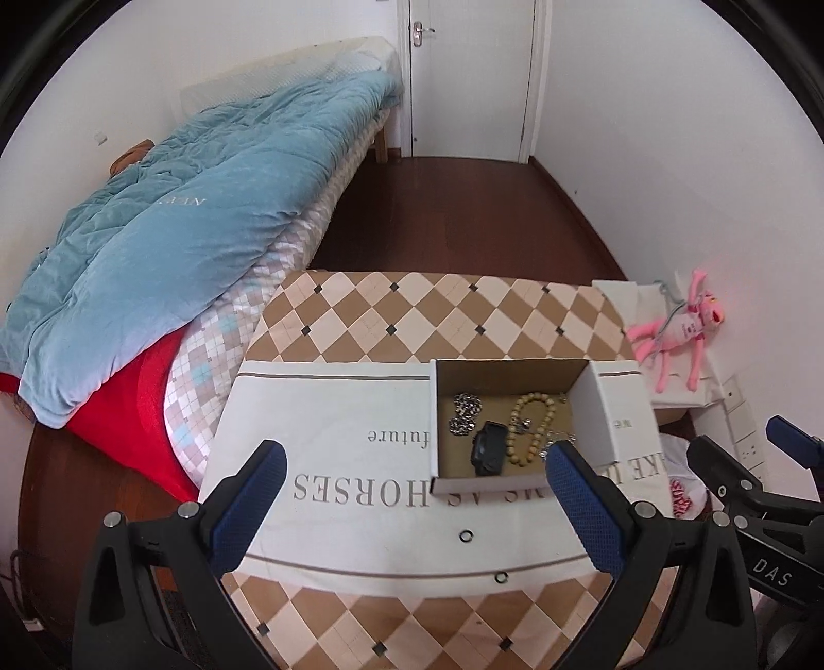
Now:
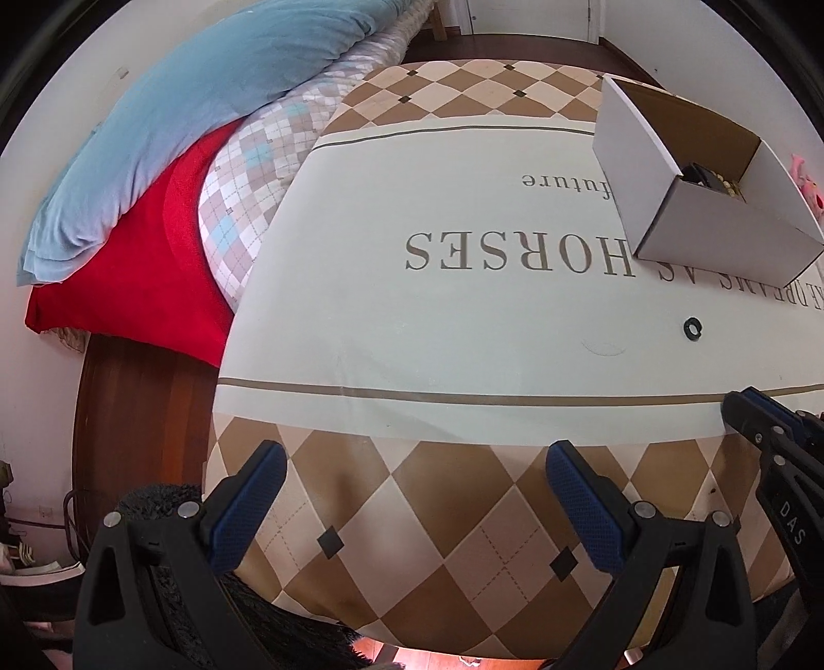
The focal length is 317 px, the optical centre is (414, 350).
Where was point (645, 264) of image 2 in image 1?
[438, 496]
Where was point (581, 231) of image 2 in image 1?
[397, 477]
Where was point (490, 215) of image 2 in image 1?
[343, 464]
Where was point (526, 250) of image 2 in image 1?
[360, 492]
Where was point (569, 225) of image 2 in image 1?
[391, 473]
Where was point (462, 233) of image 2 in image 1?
[325, 477]
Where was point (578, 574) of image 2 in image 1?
[388, 654]
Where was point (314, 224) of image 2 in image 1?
[242, 451]
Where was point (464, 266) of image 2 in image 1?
[324, 499]
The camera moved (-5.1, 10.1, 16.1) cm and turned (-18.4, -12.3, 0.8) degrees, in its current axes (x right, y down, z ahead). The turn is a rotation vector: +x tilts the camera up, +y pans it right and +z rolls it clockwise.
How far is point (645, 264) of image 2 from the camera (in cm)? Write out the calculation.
Match in image 1: (438, 496)
Lens distortion: too large to triangulate
Depth by eye ≈ 15.2 cm
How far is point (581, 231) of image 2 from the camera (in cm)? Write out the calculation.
Match in image 1: (397, 477)
Lens distortion: too large to triangulate
Depth by eye ≈ 16.8 cm
